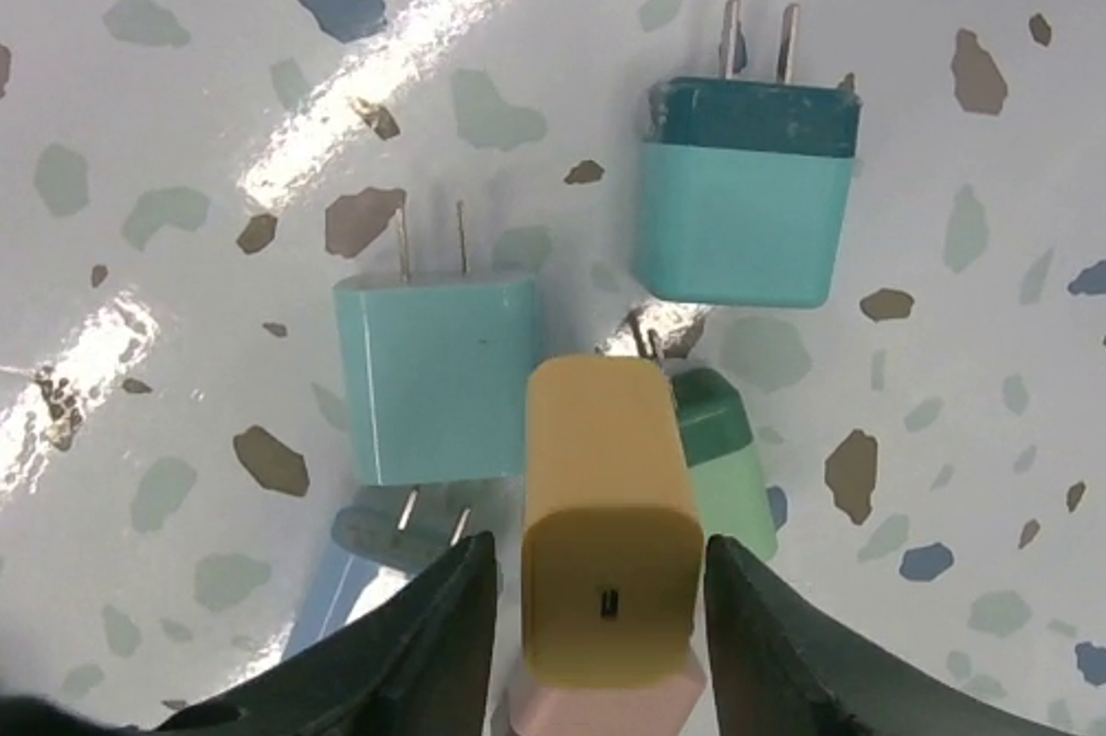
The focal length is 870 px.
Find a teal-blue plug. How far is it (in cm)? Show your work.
Location: (748, 161)
Edge pixels: (645, 142), (851, 166)
Span in pixels = sqrt((851 - 645)^2 + (166 - 142)^2) = 207 px
Actual span: about 4.2 cm
Depth = focal length * actual span / span in pixels = 870 * 4.2 / 207 = 17.7 cm
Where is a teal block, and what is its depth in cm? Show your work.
Location: (737, 222)
Edge pixels: (641, 219), (838, 235)
Span in pixels = sqrt((838 - 641)^2 + (235 - 219)^2) = 198 px
Actual span: about 4.2 cm
Depth = focal length * actual span / span in pixels = 870 * 4.2 / 198 = 18.5 cm
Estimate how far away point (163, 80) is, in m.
0.177
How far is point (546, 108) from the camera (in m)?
0.190
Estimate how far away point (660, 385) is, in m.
0.159
